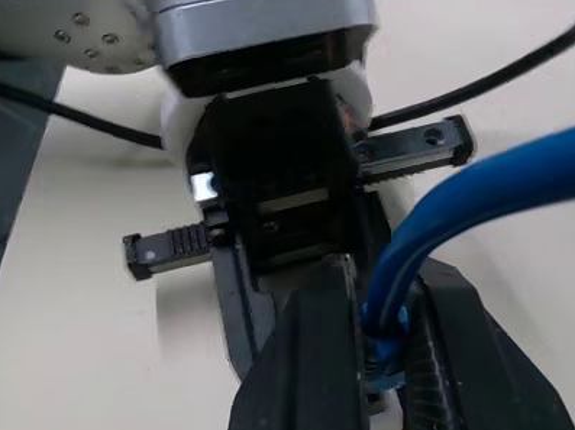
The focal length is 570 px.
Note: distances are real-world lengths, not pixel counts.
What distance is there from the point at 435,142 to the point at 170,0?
8.5 cm

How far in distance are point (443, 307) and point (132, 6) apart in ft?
0.258

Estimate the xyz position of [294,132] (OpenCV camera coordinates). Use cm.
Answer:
(0.2, -2.1, 14.7)

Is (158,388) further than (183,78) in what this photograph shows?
Yes

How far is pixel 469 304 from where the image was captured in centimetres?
7.4

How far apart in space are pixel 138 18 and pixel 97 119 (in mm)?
148

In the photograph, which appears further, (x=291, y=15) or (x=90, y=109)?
(x=90, y=109)

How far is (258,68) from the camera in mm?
122

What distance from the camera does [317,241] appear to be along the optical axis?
164 mm

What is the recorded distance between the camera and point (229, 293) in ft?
0.485

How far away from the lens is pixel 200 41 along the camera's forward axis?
0.335ft

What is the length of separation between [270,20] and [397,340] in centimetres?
5.9

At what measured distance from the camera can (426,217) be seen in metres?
0.063

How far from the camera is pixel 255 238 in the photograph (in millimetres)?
155

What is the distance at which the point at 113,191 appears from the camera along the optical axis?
0.238m

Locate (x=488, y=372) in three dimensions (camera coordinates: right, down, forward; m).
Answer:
(0.023, 0.018, 0.065)

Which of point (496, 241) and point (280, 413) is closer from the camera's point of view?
point (280, 413)
